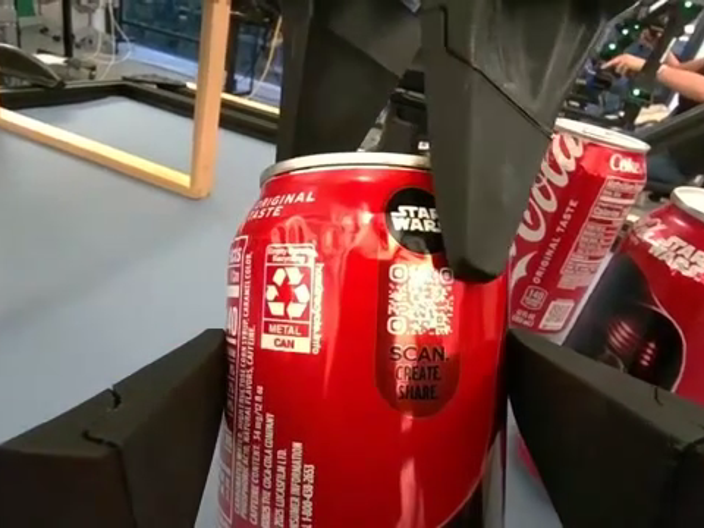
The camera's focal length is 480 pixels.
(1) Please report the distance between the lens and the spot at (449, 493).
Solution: 8.5 centimetres, roughly.
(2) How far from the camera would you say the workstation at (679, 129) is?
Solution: 45.3 centimetres.
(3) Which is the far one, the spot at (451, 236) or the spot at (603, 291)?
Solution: My answer is the spot at (603, 291).
